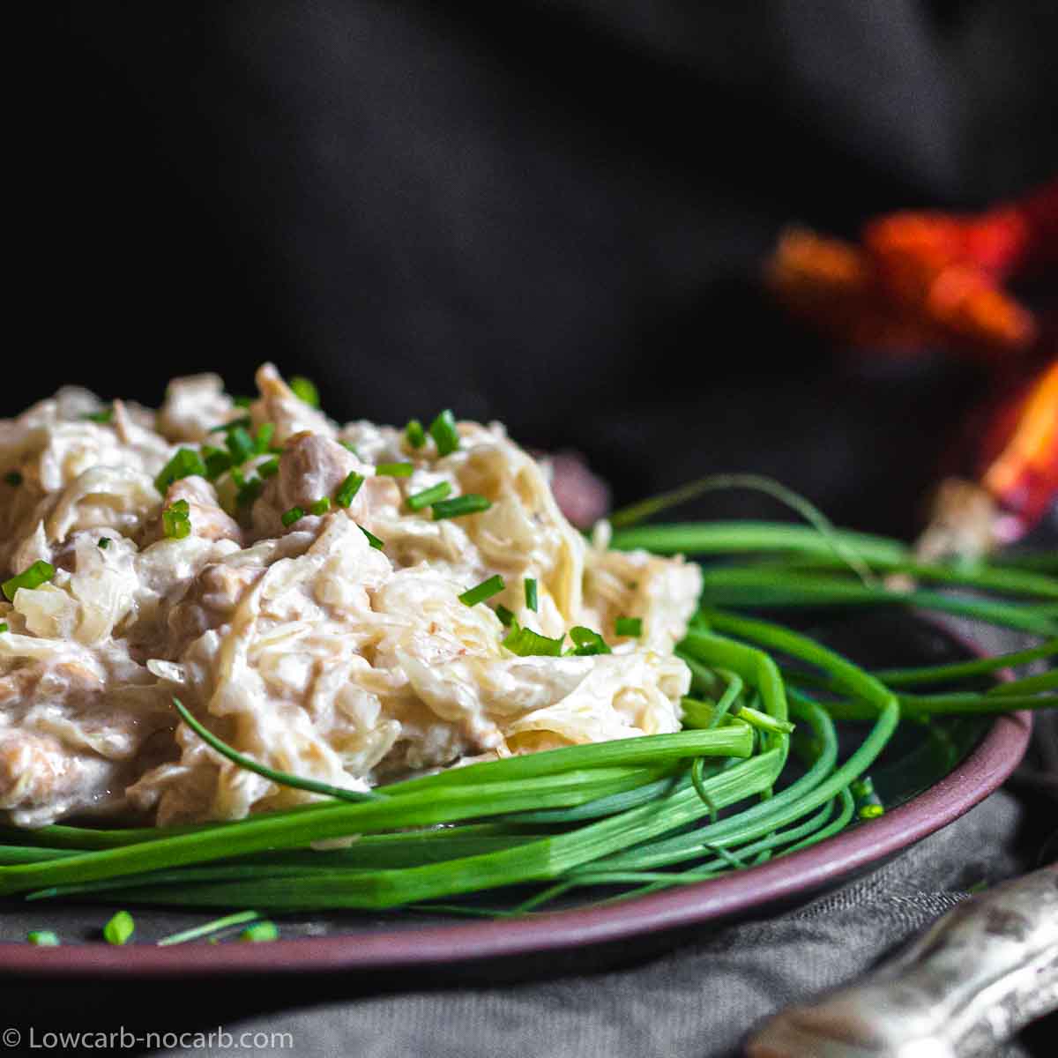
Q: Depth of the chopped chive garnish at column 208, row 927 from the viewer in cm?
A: It's about 34.8 cm away.
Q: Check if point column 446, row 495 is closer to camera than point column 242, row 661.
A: No
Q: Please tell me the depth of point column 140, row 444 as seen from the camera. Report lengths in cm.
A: Around 45.3 cm.
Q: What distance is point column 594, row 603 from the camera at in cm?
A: It's about 45.6 cm away.
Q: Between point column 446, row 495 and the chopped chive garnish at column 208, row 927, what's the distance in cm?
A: About 11.9 cm.
